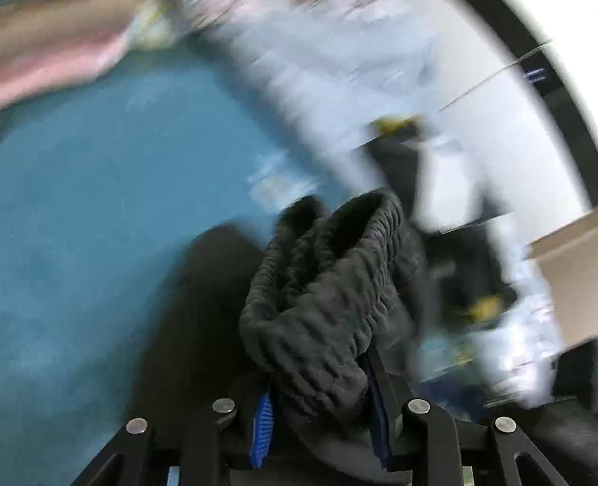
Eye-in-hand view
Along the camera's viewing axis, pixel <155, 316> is 19.5 cm out.
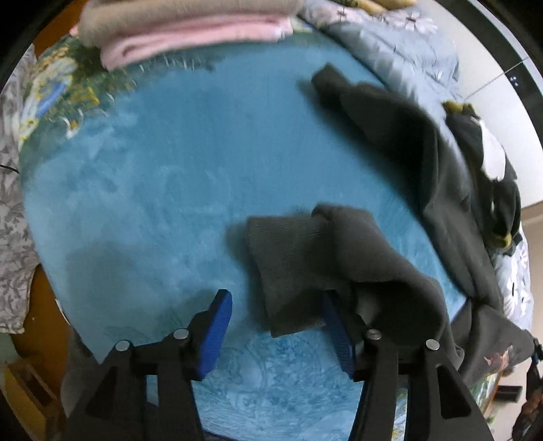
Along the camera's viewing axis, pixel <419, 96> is 26.9 cm out.
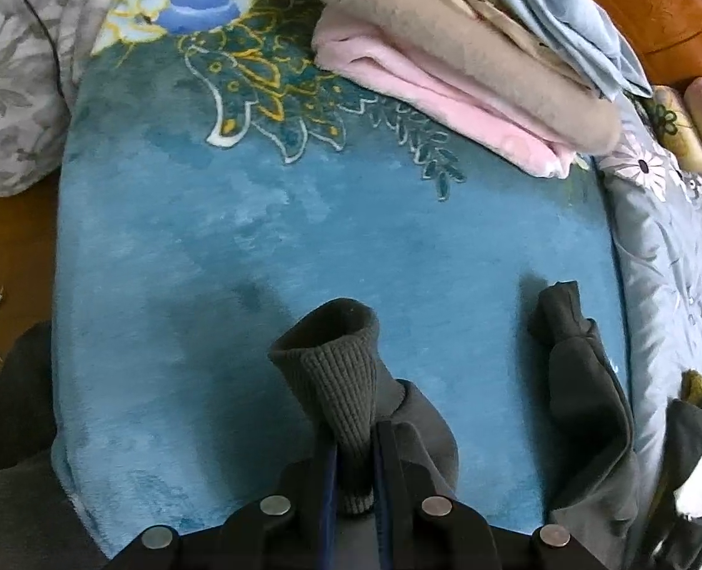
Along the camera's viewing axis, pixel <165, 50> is 20.0 cm out.
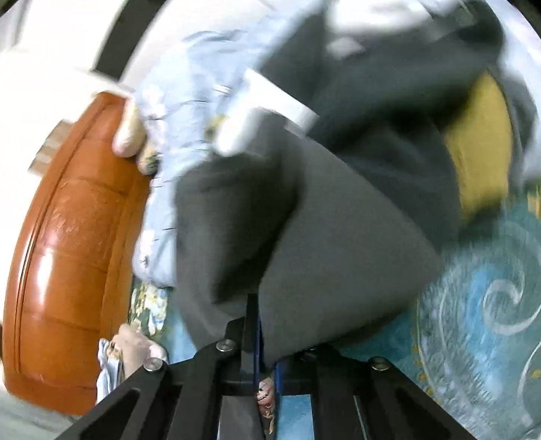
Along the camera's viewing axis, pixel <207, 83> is 63.0 cm out.
